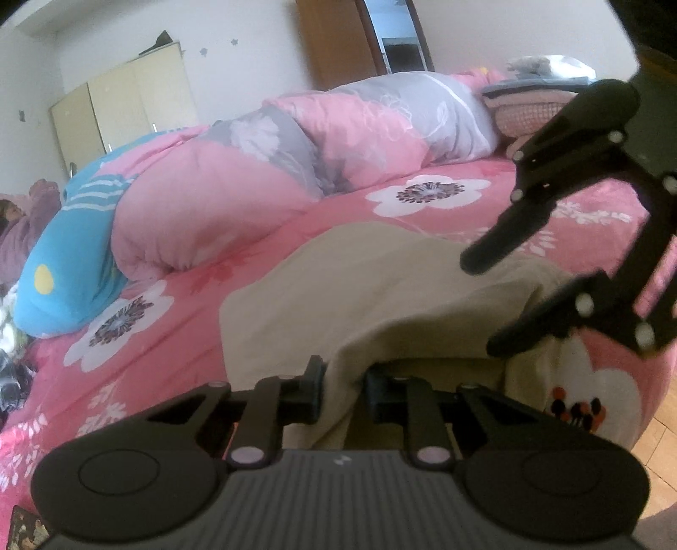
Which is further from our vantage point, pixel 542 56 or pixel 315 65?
pixel 315 65

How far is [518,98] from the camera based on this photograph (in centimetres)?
52.2

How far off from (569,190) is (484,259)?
0.185 ft

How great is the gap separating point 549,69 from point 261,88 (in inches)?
92.31

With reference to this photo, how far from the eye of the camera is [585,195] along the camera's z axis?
0.37 m

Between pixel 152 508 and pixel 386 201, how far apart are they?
23.51 inches

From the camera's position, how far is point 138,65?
4.677 feet

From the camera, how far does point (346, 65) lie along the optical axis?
214.7 cm

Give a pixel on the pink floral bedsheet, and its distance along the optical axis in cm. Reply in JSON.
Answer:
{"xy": [169, 339], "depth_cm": 33.4}

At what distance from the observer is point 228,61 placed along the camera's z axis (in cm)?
191.7

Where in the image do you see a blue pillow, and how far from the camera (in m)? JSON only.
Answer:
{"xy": [71, 262], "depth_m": 0.406}

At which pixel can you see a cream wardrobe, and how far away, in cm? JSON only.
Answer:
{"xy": [122, 114], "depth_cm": 151.2}

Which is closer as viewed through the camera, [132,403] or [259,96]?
[132,403]

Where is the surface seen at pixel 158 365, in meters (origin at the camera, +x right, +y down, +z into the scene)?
(-0.192, 0.080, 0.286)

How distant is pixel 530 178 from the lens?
0.11 metres

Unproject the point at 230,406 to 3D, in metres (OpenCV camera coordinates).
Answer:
(-0.032, 0.034, 0.082)

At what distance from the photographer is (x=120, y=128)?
5.050 ft

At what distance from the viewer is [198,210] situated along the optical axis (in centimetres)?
49.0

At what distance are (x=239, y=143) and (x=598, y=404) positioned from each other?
0.64 meters

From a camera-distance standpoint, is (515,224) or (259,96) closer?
(515,224)
